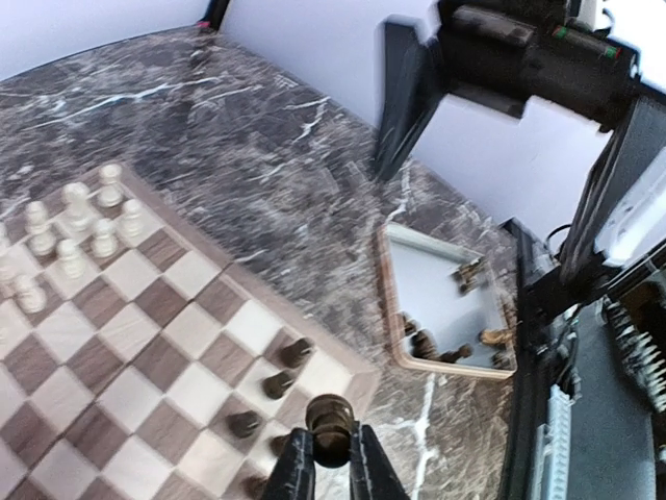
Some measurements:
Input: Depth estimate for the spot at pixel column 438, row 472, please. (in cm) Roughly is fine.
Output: 25 cm.
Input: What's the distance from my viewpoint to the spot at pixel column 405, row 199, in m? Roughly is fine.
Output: 0.47 m.
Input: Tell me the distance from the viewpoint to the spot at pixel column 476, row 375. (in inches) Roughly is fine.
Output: 13 in.
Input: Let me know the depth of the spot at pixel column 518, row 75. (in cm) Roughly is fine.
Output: 14 cm.
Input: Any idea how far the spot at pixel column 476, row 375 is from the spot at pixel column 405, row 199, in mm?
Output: 248 mm.
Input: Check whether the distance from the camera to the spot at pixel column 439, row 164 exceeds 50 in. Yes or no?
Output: No.
